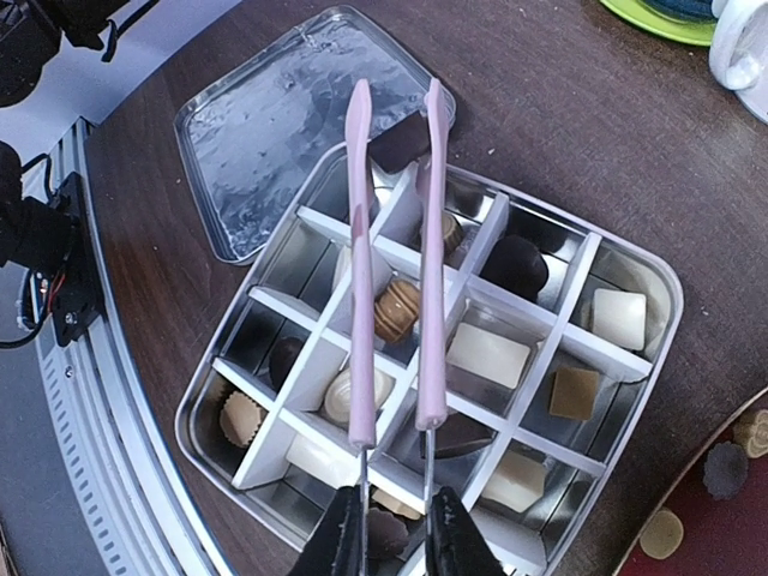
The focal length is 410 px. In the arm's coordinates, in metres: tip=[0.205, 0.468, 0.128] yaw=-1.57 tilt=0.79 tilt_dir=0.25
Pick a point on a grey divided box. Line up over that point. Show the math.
Grey divided box: pixel (547, 528)
Spot straight below the gripper: (448, 463)
Error right in the image: about 0.050 m
Error up in the image: about -0.037 m
Image right, in the arm's axes = (cos(yaw), sin(yaw)) = (cos(-1.57), sin(-1.57)) = (0.001, -1.000)
Image up, in the arm's axes = (-sin(yaw), cos(yaw)) = (1.000, 0.001)
Move = error right * image right + error up * image up = 0.050 * (0.001, -1.000) + (-0.037) * (1.000, 0.001) = (-0.037, -0.050) m
Goal = tip + move = (0.205, 0.468) + (-0.037, -0.050) = (0.168, 0.418) m
Distance to move = sqrt((-0.037)^2 + (-0.050)^2) = 0.062 m
Lined up to begin with (within 0.02 m)? 0.062 >= 0.02, so no
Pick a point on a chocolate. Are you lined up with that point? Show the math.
Chocolate: pixel (516, 267)
Spot straight below the gripper: (448, 463)
Error right in the image: about 0.041 m
Error up in the image: about 0.091 m
Image right, in the arm's axes = (cos(yaw), sin(yaw)) = (cos(-1.57), sin(-1.57)) = (0.001, -1.000)
Image up, in the arm's axes = (-sin(yaw), cos(yaw)) = (1.000, 0.001)
Move = error right * image right + error up * image up = 0.041 * (0.001, -1.000) + 0.091 * (1.000, 0.001) = (0.091, -0.041) m
Goal = tip + move = (0.205, 0.468) + (0.091, -0.041) = (0.296, 0.427) m
Distance to move = sqrt(0.091^2 + (-0.041)^2) = 0.100 m
Lined up (within 0.02 m)? 0.100 >= 0.02, so no
